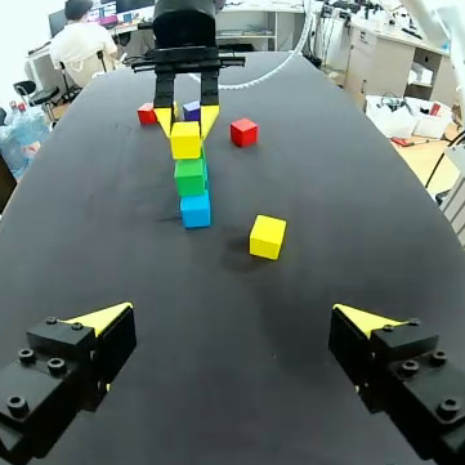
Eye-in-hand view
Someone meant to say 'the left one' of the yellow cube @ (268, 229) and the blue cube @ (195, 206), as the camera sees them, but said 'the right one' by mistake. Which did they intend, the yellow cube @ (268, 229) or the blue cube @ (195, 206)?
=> The blue cube
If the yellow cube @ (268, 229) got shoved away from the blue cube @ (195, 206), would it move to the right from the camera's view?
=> Yes
